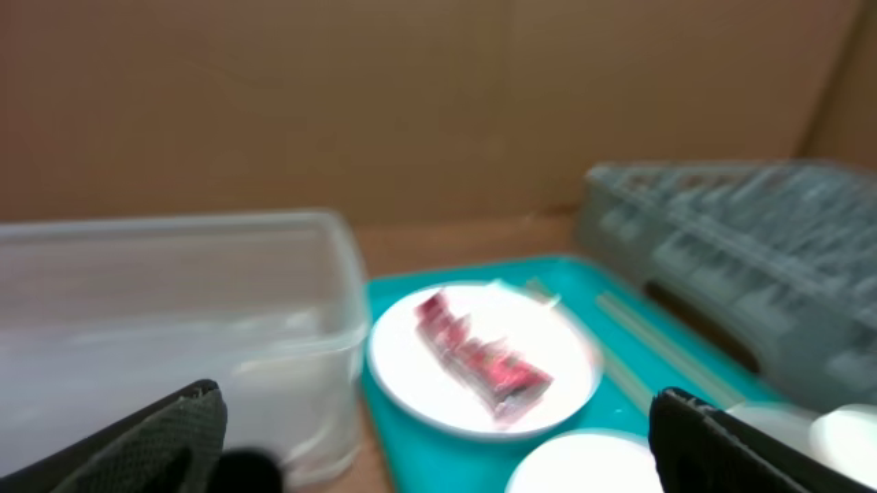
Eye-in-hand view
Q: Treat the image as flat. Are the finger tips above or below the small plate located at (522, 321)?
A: Below
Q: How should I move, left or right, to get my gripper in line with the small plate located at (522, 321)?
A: Right
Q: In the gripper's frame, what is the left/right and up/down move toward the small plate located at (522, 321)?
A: Right by 0.080 m and down by 0.183 m
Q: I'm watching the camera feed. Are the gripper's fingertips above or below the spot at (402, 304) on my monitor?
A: Below
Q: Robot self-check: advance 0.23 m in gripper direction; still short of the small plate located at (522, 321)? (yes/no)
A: Yes
